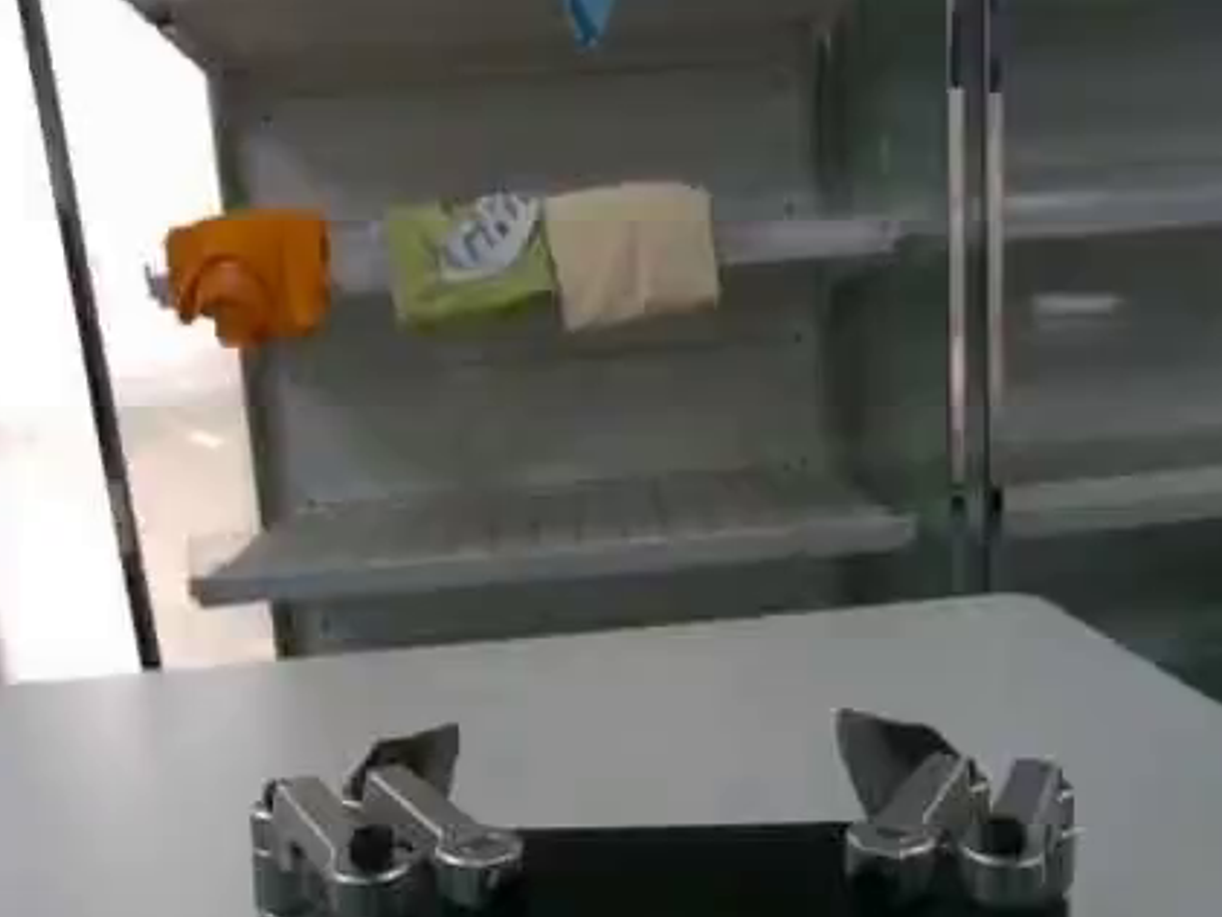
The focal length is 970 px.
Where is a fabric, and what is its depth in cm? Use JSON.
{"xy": [468, 259], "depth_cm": 111.7}
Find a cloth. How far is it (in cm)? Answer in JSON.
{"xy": [631, 230], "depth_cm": 112.4}
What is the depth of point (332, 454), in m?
1.525
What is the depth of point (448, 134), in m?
1.470
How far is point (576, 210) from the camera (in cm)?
112.3
